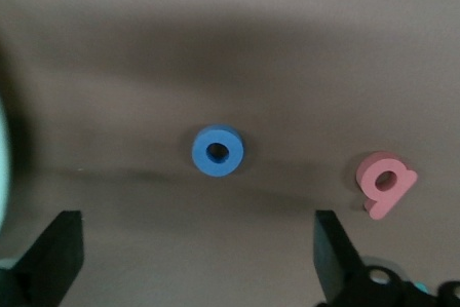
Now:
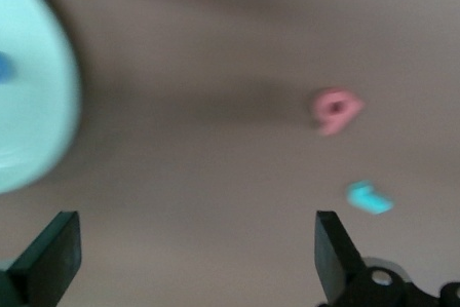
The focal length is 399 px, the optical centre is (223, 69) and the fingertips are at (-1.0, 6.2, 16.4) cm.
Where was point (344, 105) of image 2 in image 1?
[394, 176]
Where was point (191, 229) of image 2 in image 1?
out of view
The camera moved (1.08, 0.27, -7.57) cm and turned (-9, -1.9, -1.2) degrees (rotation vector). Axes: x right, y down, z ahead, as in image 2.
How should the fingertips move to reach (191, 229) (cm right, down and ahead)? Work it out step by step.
Match in image 1: out of view, so can't triangulate
Estimated depth: about 33.3 cm
Right of the camera = (x - centre x) * depth / focal length = (191 - 223) * 33.3 / 399 = -2.7 cm
Down from the camera = (y - centre y) * depth / focal length = (229 - 69) * 33.3 / 399 = 13.4 cm
Offset = (right, down, depth) - fingertips = (-2.7, 13.4, 33.3) - (-1.0, 6.2, 16.4) = (-1.7, 7.2, 16.9) cm
Between the fingers? no
